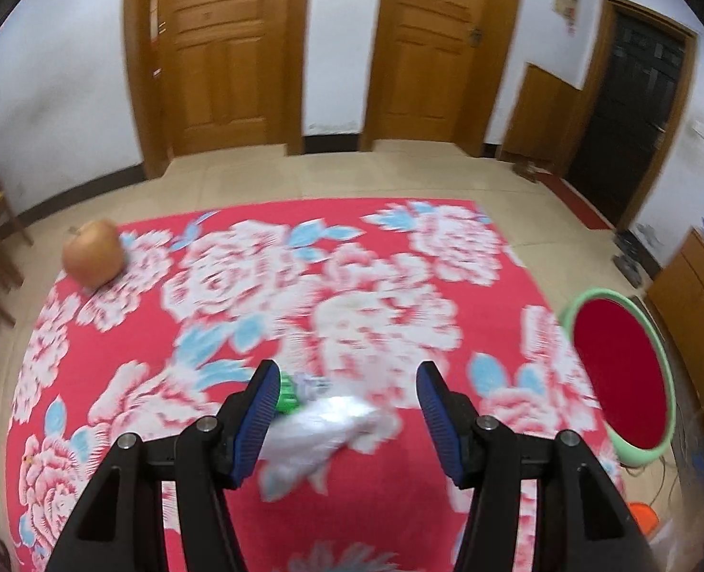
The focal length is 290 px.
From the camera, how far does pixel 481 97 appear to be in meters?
1.65

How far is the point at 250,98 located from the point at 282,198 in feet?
2.63

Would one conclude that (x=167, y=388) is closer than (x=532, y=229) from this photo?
Yes

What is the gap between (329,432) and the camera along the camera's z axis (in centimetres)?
14.4

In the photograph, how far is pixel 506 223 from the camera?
4.511 ft

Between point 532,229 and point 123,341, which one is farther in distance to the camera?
point 532,229

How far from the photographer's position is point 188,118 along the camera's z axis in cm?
142.3

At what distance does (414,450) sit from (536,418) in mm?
104

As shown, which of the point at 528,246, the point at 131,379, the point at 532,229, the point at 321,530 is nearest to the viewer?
the point at 321,530

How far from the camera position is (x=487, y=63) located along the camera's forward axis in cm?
144.9

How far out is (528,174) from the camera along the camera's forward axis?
182.4cm

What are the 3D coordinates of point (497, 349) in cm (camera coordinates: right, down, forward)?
(12.0, 5.2, 21.7)

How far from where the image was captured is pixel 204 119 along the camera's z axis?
146.5 centimetres

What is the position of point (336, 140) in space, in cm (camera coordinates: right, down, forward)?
(-9.2, -88.9, 162.9)

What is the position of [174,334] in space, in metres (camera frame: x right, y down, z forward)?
(-0.140, 0.038, 0.198)

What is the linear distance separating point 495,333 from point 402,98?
78.75 inches

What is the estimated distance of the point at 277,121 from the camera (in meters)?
1.59

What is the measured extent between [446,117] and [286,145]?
123.2 cm

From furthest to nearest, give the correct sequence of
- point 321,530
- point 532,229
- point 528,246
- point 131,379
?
point 532,229 → point 528,246 → point 131,379 → point 321,530

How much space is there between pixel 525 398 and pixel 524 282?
0.441ft

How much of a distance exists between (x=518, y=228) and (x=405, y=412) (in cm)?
150.3

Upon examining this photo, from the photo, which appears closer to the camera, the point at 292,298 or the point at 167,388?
the point at 167,388

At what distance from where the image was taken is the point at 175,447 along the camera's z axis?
60mm
